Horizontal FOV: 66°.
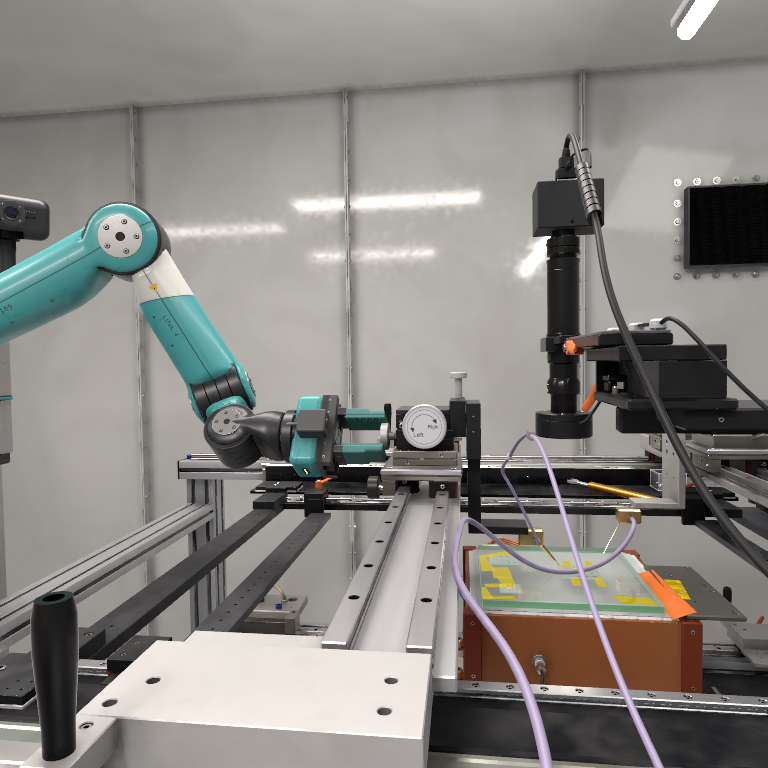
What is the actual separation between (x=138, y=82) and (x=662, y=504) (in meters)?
2.301

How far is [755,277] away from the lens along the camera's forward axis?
2.144 m

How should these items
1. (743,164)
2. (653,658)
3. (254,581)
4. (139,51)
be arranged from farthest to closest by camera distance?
(743,164) > (139,51) > (254,581) > (653,658)

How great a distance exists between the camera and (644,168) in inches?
85.83

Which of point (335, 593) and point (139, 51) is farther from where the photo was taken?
point (335, 593)

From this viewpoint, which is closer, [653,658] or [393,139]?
[653,658]

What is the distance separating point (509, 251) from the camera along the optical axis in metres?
2.255

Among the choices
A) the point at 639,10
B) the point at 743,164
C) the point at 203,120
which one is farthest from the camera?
the point at 203,120

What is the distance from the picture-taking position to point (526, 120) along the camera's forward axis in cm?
222.8

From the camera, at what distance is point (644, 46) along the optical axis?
2013mm

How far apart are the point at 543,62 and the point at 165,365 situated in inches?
72.91

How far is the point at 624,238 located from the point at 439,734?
2150mm

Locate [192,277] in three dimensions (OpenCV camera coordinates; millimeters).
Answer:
(-783, -436, 2425)

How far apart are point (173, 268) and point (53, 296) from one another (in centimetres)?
15.0

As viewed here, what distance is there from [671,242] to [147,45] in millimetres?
1946

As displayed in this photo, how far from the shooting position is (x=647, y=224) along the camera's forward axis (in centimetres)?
218.7

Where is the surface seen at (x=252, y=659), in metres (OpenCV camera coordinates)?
(-0.068, 0.142, 0.307)

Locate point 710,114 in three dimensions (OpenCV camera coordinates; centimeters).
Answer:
(118.0, -97.4, 214.3)

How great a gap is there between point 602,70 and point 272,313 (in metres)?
1.537

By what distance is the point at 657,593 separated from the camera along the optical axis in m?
0.710

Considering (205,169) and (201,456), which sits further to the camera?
(205,169)

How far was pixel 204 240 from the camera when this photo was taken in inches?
94.96

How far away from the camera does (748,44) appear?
6.595 feet
